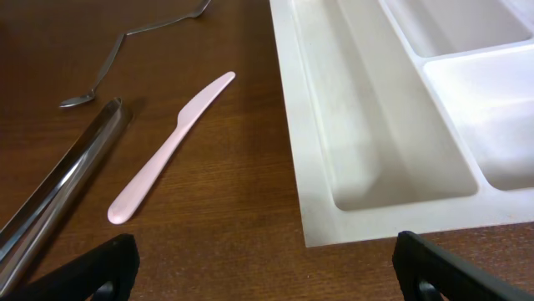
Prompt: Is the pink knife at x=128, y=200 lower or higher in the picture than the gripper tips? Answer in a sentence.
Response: The pink knife at x=128, y=200 is higher in the picture.

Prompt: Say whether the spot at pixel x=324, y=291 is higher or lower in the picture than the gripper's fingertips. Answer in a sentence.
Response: The spot at pixel x=324, y=291 is lower in the picture.

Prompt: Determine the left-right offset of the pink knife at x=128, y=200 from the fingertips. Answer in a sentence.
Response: Lining my fingers up with the pink knife at x=128, y=200 takes a sideways move of 0.11 meters to the left.

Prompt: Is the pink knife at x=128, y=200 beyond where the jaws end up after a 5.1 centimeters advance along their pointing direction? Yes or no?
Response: yes

